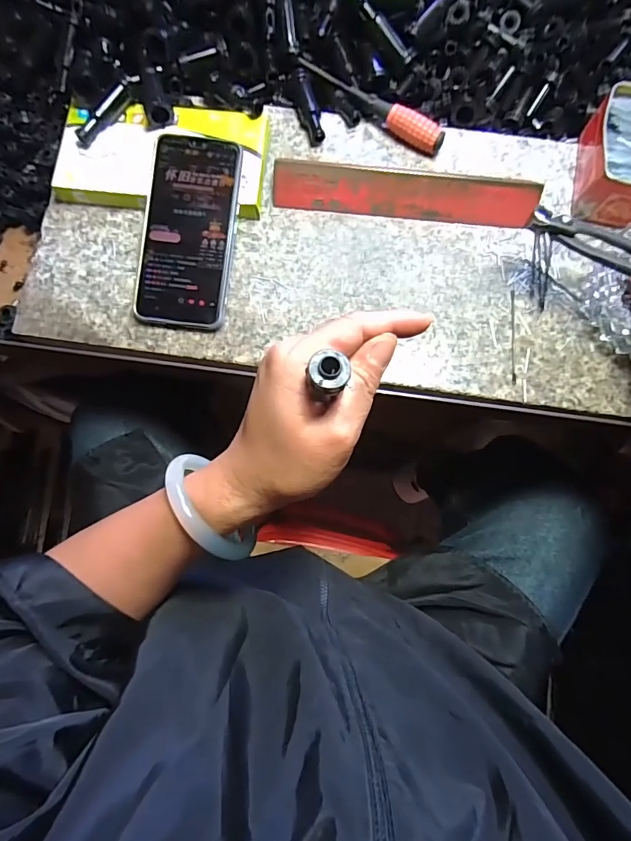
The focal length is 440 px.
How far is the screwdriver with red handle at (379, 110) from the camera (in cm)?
40.6
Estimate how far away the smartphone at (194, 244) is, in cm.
37.1
